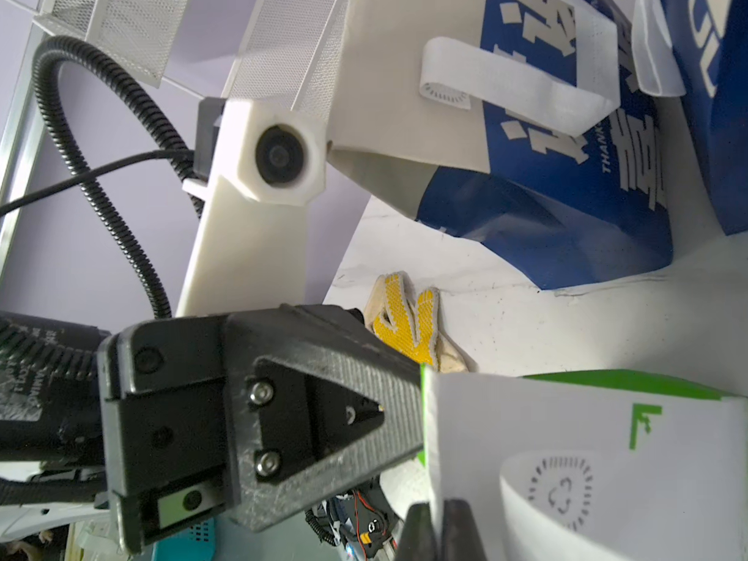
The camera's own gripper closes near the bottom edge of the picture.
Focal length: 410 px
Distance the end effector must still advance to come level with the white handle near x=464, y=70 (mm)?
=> 170 mm ahead.
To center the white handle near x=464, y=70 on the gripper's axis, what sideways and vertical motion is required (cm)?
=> It's 1.3 cm to the right and 8.8 cm up in the gripper's frame.
